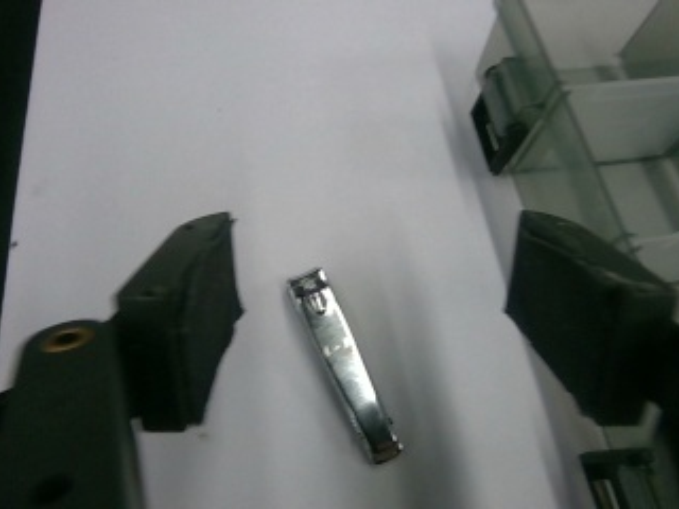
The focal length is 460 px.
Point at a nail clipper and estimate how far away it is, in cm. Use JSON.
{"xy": [344, 363], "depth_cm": 12.8}
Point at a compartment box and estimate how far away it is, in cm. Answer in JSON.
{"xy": [656, 136], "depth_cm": 15.7}
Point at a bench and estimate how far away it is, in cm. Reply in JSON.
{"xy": [317, 136], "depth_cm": 16.7}
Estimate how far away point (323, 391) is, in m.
0.13
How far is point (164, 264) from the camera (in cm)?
8.0
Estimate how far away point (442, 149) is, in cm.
16.8
